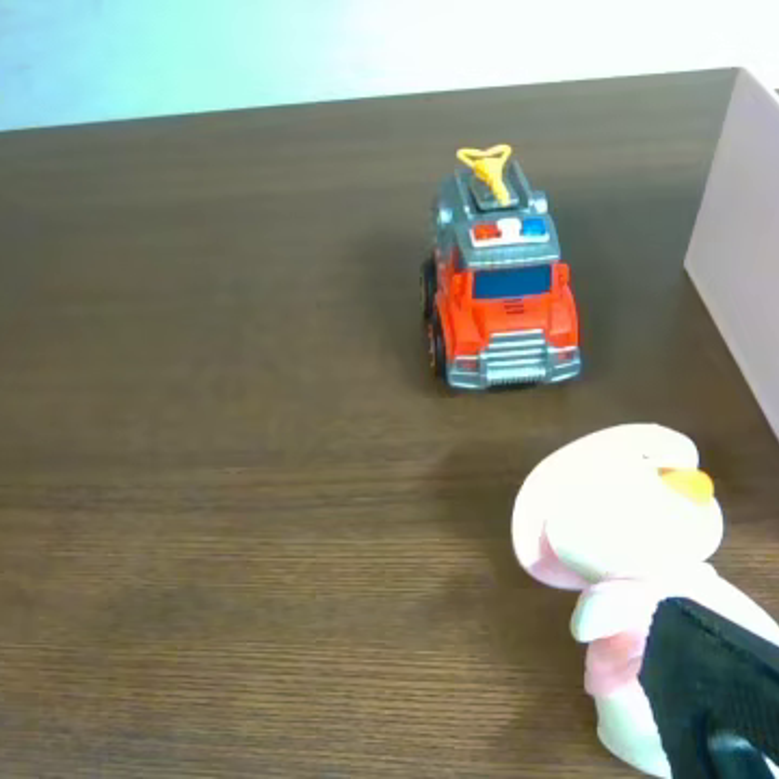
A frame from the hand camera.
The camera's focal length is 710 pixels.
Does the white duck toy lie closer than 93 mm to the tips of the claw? no
